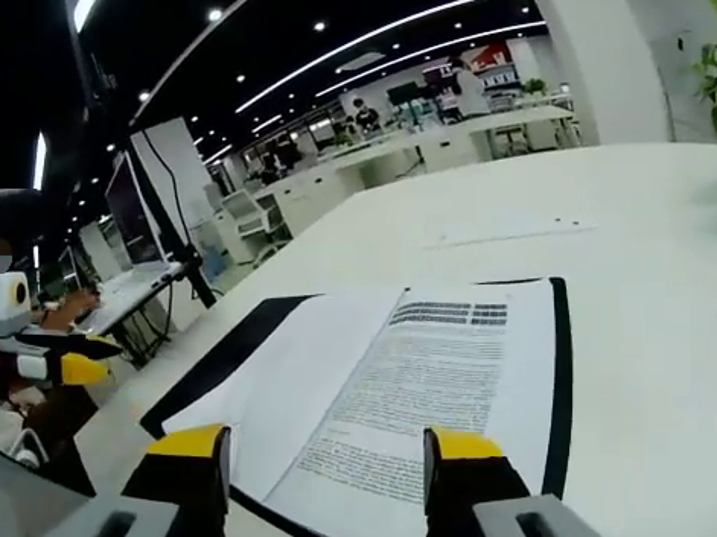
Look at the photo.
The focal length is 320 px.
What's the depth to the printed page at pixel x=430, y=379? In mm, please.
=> I'd estimate 259 millimeters.
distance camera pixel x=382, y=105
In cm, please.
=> That's 560.6 centimeters.
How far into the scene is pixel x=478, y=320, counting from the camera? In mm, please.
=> Close to 306 millimeters.
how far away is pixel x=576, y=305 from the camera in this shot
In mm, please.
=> Somewhere near 273 millimeters.
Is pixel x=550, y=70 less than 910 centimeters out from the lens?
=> Yes.
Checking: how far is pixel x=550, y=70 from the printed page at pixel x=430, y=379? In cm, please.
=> My estimate is 745.5 centimeters.
